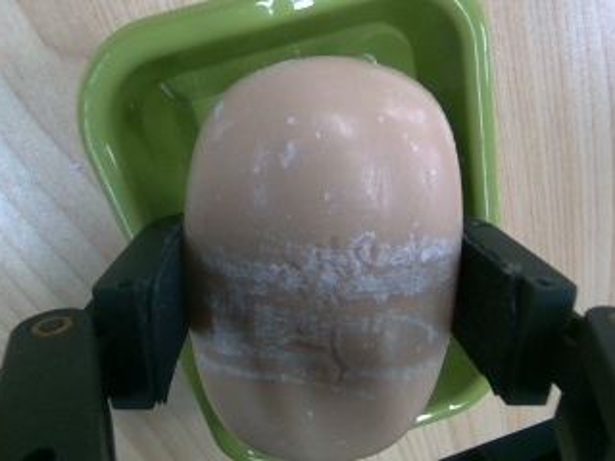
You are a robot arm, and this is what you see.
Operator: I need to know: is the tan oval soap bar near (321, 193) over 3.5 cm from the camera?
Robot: Yes.
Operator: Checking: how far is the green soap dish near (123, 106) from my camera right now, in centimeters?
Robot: ~9.4 cm.
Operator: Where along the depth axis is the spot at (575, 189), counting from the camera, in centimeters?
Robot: ~15.6 cm.
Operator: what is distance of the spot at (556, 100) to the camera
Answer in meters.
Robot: ~0.142 m.
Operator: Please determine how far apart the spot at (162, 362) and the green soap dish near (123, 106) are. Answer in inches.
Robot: ~2.3 in.
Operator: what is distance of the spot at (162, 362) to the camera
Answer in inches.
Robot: ~2.9 in.
